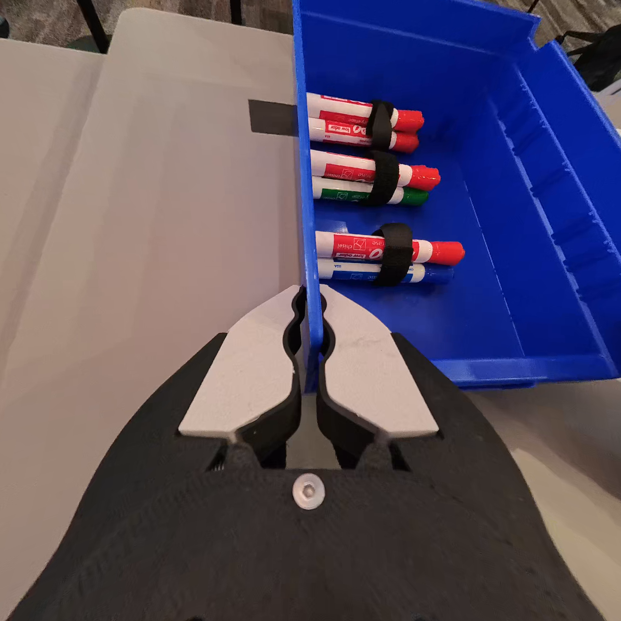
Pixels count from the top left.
The distance from the camera to pixel x=573, y=88 is 0.191 meters.
In the comparison between pixel x=190, y=355 and pixel x=523, y=77, the closer to the camera is pixel x=190, y=355.
The z-distance from the camera to pixel x=31, y=461 is 0.142 meters.
